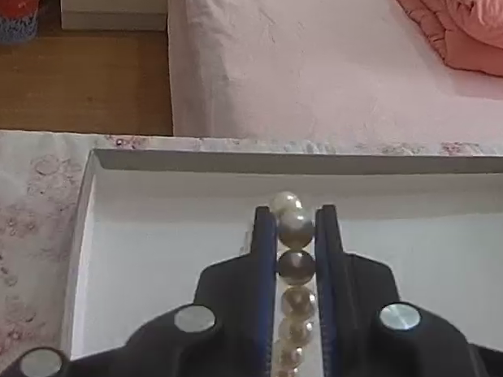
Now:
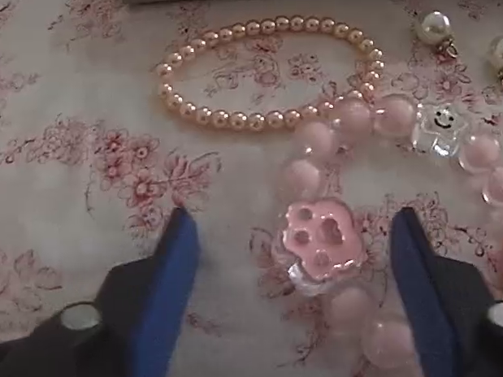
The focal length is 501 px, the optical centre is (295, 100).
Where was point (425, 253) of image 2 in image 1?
on the gripper
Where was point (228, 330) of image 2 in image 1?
out of view
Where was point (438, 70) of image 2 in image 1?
out of view
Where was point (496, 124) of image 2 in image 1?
out of view
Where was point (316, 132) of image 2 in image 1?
out of view
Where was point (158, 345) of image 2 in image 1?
on the gripper
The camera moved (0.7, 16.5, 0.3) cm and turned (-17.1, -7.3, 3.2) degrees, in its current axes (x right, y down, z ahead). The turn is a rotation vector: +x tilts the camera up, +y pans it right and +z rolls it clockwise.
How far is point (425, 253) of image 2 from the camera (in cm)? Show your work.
In image 1: it moves with the camera, so can't triangulate
Estimated depth ≈ 9.4 cm
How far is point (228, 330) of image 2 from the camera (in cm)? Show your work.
In image 1: out of view, so can't triangulate
Estimated depth ≈ 11.1 cm
